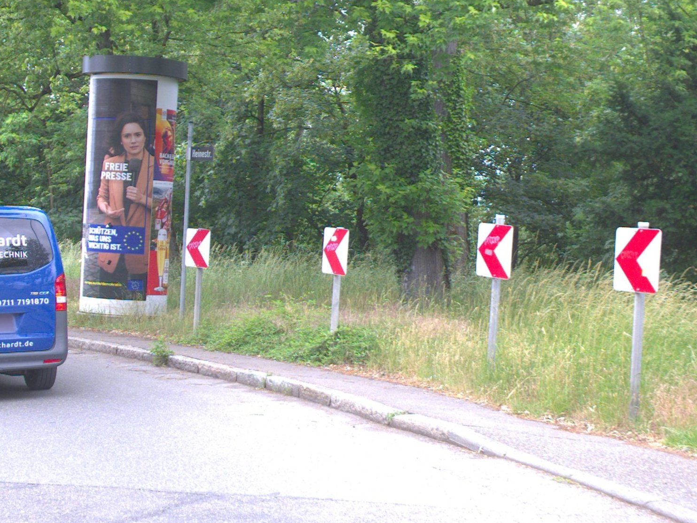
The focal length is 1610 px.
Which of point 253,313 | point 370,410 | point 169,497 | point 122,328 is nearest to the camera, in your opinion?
point 169,497

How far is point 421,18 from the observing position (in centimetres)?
1971

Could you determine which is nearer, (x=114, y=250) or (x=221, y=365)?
(x=221, y=365)

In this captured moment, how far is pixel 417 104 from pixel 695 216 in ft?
14.9

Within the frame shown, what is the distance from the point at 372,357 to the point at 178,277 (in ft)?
27.9

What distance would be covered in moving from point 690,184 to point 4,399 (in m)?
9.81

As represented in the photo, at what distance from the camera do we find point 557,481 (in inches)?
390

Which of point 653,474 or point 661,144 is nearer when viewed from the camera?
point 653,474

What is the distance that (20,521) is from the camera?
8.98 metres

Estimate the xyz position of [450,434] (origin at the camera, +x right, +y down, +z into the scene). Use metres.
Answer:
(0.76, 1.28, 11.97)

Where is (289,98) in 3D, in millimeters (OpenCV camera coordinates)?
(-1545, -4257, 42275)

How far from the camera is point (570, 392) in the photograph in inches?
533

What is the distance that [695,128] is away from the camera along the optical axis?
62.5 ft

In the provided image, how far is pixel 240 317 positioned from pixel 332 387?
20.9 ft

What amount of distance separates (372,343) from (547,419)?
4.07 m

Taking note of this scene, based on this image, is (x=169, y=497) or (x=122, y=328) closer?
(x=169, y=497)

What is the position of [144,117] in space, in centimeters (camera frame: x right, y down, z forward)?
(-310, -217, 2442)

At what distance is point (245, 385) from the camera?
16052 mm

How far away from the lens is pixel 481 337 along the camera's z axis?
16.2 metres

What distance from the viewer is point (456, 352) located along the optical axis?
1599 centimetres

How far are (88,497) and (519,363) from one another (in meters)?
5.53

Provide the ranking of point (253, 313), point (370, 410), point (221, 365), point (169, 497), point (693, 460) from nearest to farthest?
point (169, 497)
point (693, 460)
point (370, 410)
point (221, 365)
point (253, 313)

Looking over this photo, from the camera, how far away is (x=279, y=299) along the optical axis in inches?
897
